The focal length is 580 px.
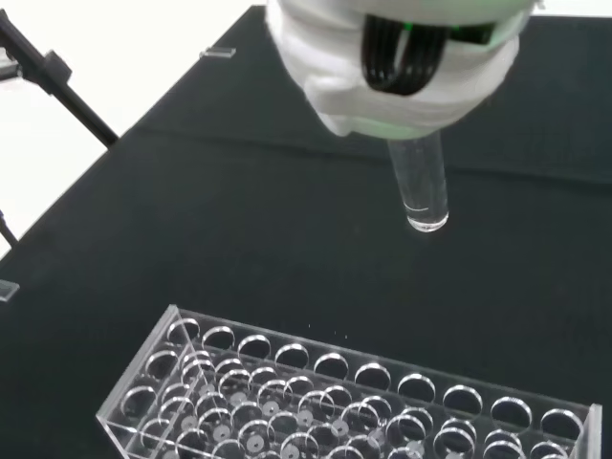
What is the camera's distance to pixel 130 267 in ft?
1.674

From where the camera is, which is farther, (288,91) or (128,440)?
(288,91)

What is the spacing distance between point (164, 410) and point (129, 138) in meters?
0.369

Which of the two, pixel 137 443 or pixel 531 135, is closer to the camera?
pixel 137 443

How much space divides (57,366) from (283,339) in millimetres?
169

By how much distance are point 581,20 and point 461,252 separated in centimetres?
46.5

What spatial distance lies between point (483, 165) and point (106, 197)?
37.3 centimetres

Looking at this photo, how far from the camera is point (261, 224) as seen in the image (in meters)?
0.535

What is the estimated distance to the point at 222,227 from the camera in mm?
538

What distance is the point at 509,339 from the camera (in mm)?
416

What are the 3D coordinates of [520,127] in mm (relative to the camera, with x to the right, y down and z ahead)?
(217, -106, 603)

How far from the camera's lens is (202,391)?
40.7cm

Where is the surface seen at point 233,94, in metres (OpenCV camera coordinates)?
(-0.092, -0.168, 0.719)

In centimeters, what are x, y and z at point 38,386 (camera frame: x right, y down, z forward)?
(-19.5, 11.3, 42.7)

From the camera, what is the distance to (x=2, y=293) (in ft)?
1.652

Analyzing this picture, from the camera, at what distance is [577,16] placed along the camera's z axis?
77.5 centimetres

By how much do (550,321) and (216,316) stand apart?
9.83 inches

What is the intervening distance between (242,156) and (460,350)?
316 millimetres

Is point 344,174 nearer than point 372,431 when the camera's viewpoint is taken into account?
No

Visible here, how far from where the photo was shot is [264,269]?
492 mm

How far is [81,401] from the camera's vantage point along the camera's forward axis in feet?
1.359
